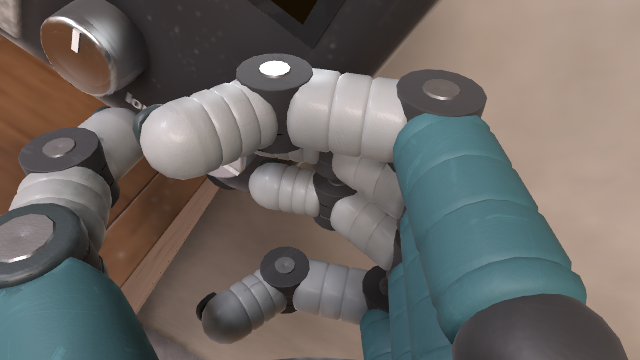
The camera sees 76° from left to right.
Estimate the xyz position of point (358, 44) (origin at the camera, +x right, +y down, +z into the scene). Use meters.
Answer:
(0.010, -0.037, 0.112)

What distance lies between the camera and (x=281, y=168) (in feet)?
0.44

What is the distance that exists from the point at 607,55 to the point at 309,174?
22.3 cm

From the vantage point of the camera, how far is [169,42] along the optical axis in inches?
5.09

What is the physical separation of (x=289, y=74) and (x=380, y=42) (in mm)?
38

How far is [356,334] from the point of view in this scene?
0.59m

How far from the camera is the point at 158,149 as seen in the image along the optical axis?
0.07 metres

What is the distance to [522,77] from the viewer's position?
27.3 cm

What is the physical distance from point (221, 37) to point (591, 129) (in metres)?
0.27

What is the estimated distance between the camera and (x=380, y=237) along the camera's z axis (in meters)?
0.12

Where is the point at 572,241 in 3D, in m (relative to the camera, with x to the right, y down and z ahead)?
(0.215, 0.052, 0.350)

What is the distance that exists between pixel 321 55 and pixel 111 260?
0.11m

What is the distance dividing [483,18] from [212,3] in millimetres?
200

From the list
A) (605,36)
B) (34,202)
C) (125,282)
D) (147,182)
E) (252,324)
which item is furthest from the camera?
(605,36)

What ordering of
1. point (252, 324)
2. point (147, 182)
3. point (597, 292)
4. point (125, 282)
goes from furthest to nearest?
point (597, 292) → point (147, 182) → point (125, 282) → point (252, 324)

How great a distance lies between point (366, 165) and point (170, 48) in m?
0.07

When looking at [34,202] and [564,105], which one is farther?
[564,105]

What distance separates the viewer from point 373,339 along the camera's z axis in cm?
11.7

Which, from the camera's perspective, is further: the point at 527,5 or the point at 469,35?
the point at 469,35

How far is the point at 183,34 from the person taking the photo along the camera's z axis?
0.13 meters

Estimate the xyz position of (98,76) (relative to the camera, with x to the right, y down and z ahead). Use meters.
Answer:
(-0.068, -0.032, 0.127)

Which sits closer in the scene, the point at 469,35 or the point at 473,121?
the point at 473,121

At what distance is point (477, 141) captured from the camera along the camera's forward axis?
2.66 inches
